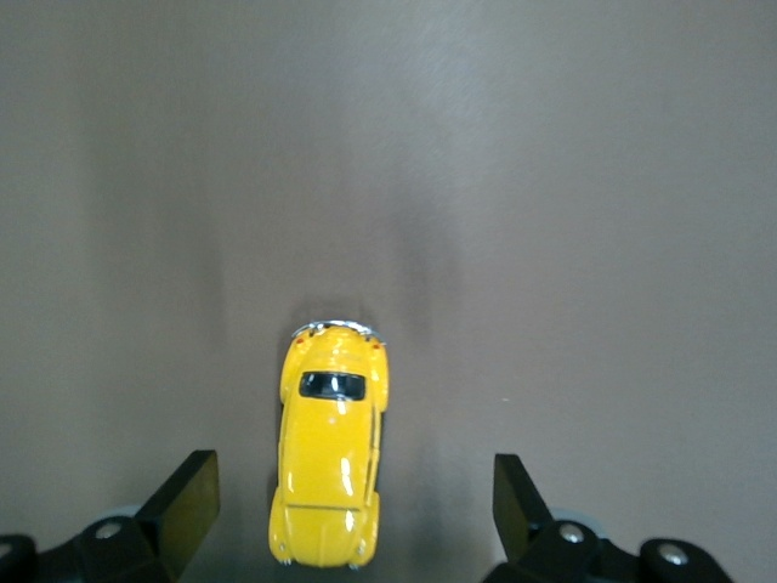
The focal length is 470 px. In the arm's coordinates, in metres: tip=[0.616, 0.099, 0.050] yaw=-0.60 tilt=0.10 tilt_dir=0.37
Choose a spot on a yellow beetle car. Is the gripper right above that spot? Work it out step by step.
Yellow beetle car: pixel (324, 513)
Where the gripper would land: (360, 447)
Error right in the picture ≈ -0.015 m
Error up in the picture ≈ -0.025 m
Picture right, in the arm's axes = (cos(yaw), sin(yaw)) = (cos(-0.60), sin(-0.60)) = (0.825, -0.565)
Picture up, in the arm's axes = (-sin(yaw), cos(yaw)) = (0.565, 0.825)
Move = error right × picture right + error up × picture up = -0.015 × (0.825, -0.565) + (-0.025) × (0.565, 0.825) = (-0.026, -0.012) m
Target = tip + move = (0.616, 0.099) + (-0.026, -0.012) = (0.590, 0.087) m
Length of the move = √((-0.026)² + (-0.012)²) = 0.029 m
Lined up (within 0.02 m)? 0.029 ≥ 0.02, so no
